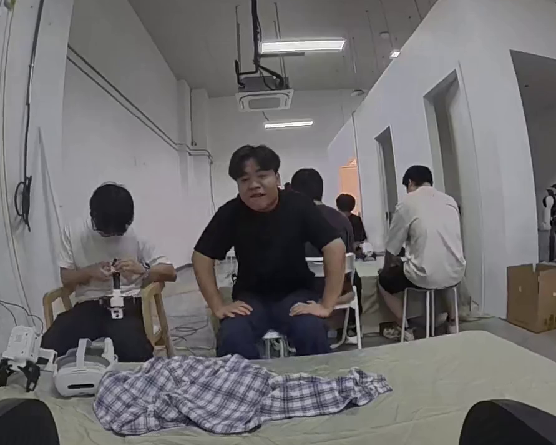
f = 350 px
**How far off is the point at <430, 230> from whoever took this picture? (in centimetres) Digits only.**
211.8

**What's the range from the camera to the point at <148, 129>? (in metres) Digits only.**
6.666

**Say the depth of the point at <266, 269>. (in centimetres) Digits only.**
149.3

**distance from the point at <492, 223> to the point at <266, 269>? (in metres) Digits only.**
2.284

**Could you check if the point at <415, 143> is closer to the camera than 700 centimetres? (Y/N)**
Y.

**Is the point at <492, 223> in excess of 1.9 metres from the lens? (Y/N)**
Y.

